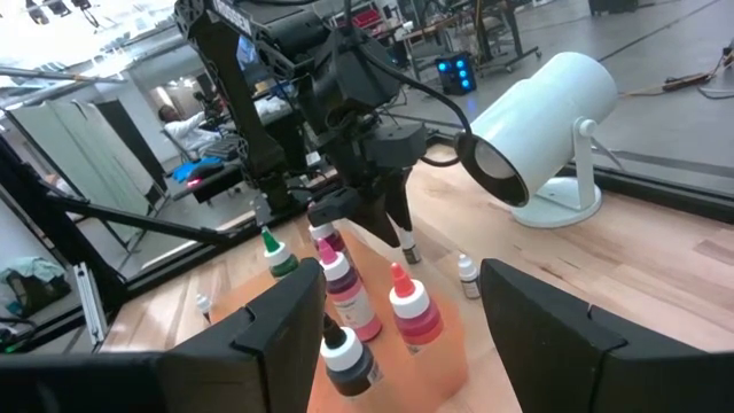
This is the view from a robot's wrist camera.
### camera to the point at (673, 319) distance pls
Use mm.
284

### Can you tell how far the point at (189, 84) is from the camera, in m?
4.220

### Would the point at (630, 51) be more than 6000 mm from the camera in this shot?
no

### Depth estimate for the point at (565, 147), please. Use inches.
15.1

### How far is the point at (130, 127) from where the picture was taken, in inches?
163.9

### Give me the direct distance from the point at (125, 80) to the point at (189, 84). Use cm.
70.3

